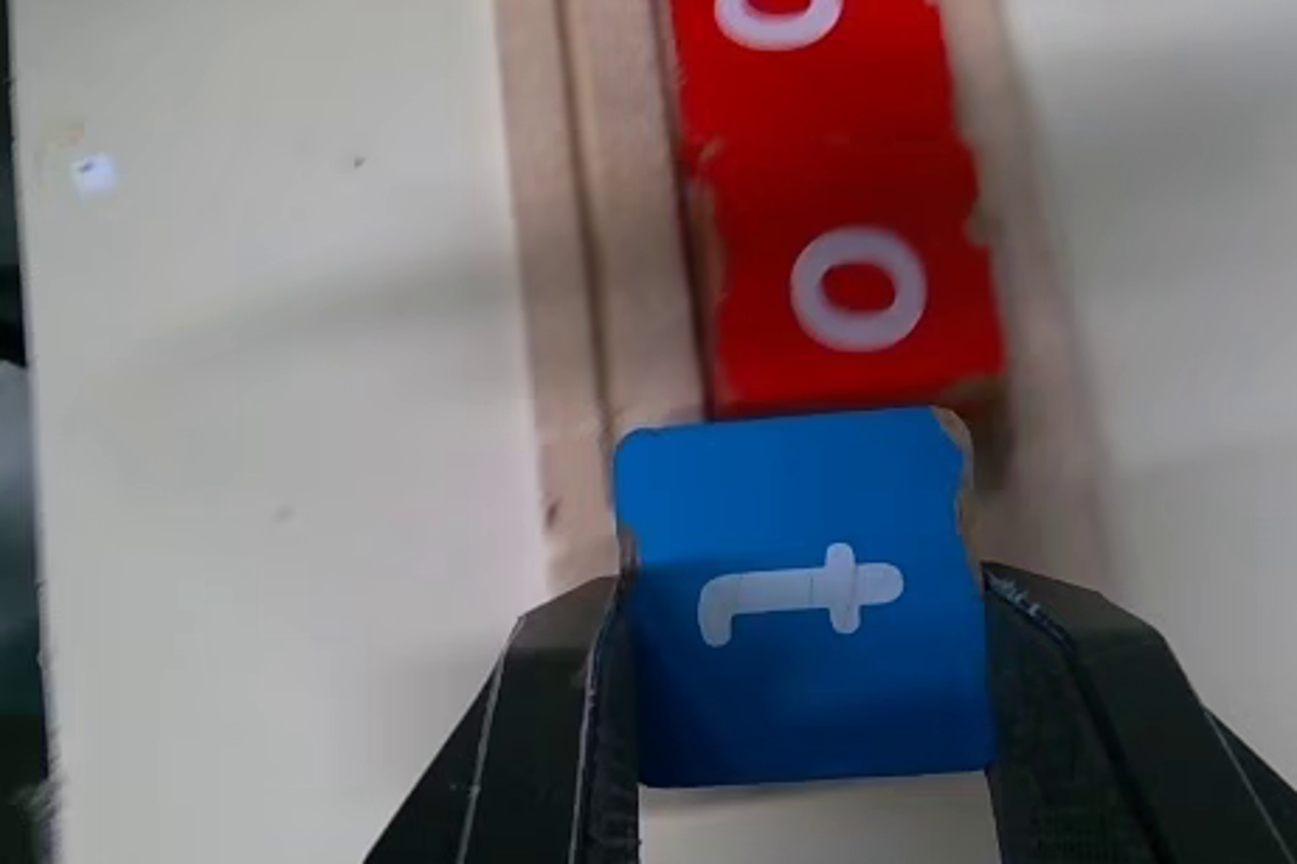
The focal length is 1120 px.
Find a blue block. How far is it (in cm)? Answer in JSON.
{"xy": [806, 598], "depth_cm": 9.6}
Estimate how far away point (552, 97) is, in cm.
14.8
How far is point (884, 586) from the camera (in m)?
0.096
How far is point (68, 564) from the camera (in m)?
0.137
